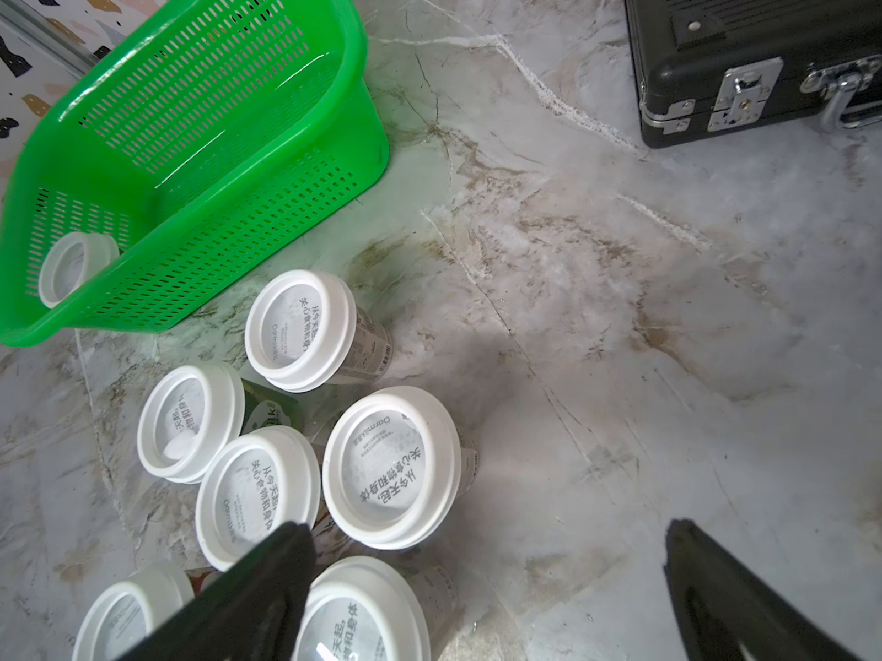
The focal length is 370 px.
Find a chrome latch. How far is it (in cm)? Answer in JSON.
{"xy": [748, 84], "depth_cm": 20.6}
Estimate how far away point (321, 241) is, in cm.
34.3
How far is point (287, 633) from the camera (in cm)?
8.4
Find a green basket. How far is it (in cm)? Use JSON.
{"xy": [215, 139], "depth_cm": 42.8}
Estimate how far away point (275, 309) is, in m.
0.234
